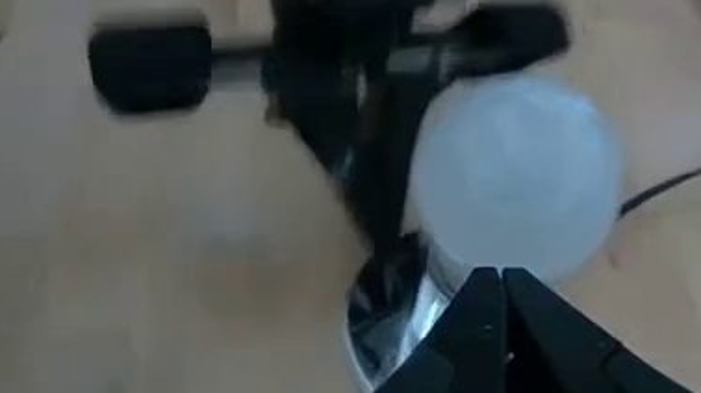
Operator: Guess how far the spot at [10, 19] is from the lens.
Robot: 38.1 cm
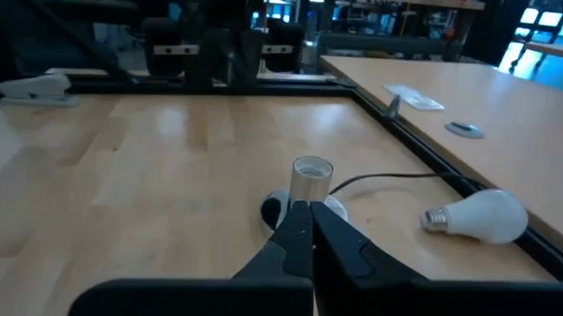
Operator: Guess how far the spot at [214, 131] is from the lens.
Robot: 52.4 cm
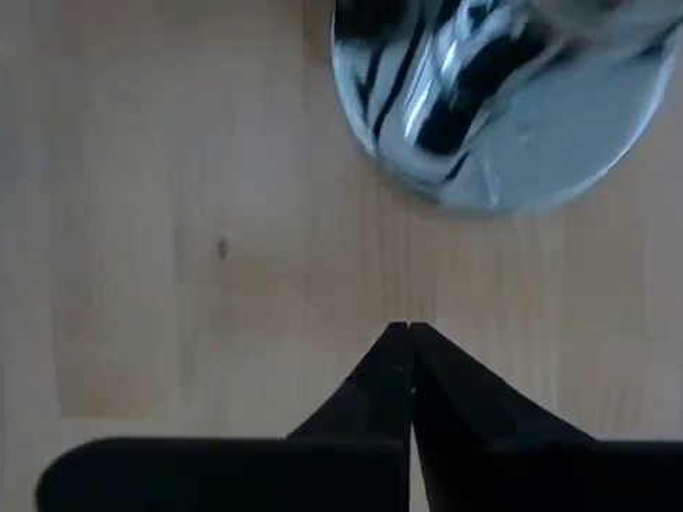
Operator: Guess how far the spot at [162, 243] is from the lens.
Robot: 15.3 cm
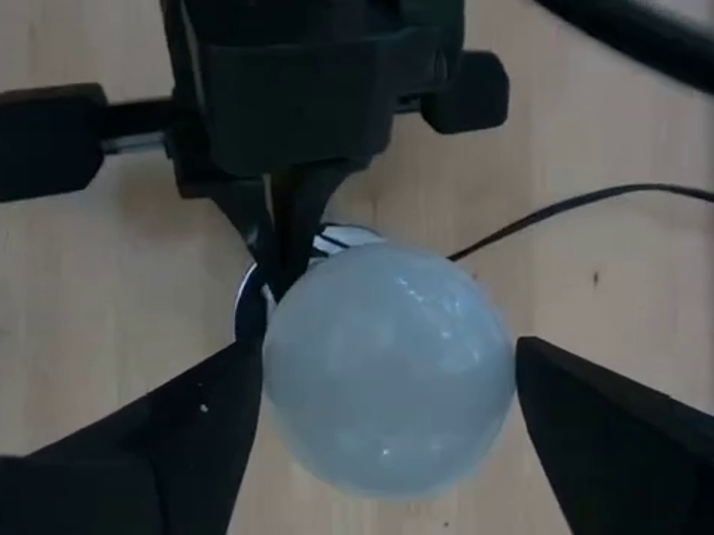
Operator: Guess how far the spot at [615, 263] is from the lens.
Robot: 26.6 cm
